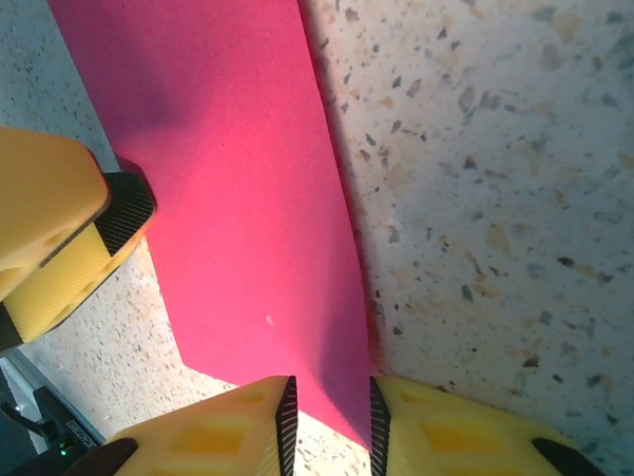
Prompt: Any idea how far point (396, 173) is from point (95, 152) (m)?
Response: 0.128 m.

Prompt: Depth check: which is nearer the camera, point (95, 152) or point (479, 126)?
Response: Point (479, 126).

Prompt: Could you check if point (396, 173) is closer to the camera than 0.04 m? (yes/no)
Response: No.

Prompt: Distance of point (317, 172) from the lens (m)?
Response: 0.086 m.

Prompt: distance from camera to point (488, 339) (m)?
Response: 0.073 m.

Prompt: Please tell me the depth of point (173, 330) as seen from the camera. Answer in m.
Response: 0.158 m.

